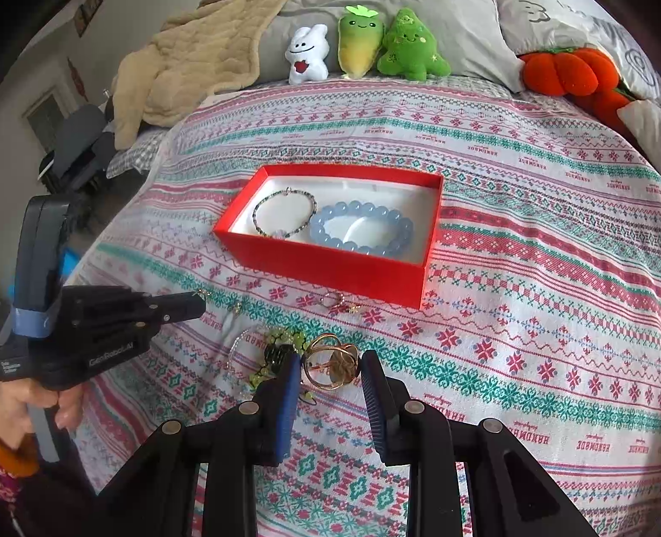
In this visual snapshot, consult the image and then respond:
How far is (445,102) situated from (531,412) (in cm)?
41.3

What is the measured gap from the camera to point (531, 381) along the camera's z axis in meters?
0.132

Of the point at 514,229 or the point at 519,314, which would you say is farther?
the point at 514,229

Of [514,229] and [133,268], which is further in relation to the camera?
[133,268]

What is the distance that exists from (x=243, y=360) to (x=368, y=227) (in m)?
0.146

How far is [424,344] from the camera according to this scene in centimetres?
16.6

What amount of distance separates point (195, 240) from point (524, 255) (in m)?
0.343

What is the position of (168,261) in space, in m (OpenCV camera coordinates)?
(-0.196, -0.012, 0.276)

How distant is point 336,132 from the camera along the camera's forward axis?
0.354 metres

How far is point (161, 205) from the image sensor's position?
35.7 centimetres

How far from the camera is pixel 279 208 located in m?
0.238

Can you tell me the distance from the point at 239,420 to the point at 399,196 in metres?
0.196

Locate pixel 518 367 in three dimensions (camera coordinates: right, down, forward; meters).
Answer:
(0.134, 0.067, 0.141)

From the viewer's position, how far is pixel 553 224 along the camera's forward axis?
0.640 ft

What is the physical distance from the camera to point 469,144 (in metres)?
0.285

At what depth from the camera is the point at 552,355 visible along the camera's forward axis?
0.134 metres

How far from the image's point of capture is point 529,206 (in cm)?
21.4

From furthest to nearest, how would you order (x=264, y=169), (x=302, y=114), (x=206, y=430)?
1. (x=302, y=114)
2. (x=264, y=169)
3. (x=206, y=430)

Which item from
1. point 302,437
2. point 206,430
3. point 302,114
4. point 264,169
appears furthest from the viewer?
point 302,114

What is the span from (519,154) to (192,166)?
0.527 m

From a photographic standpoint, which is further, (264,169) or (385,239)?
(264,169)

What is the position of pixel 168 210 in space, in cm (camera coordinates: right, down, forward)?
(-24.7, -9.5, 34.2)

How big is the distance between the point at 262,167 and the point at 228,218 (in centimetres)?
6.9
